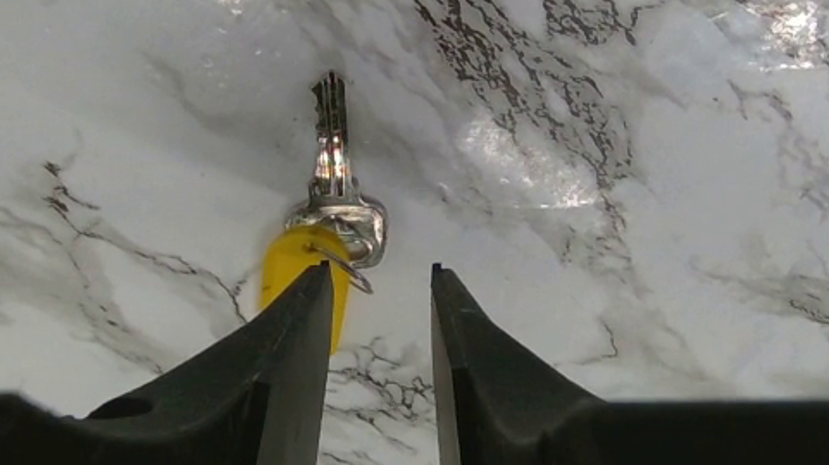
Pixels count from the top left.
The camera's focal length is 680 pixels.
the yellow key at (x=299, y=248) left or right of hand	Left
